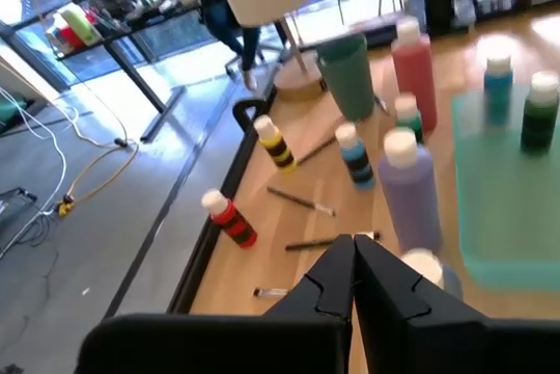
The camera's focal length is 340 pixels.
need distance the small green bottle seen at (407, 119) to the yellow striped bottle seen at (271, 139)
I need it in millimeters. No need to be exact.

That's roughly 204 millimeters.

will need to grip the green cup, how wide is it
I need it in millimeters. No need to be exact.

72 millimeters

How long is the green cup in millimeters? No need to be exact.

About 136 millimeters.

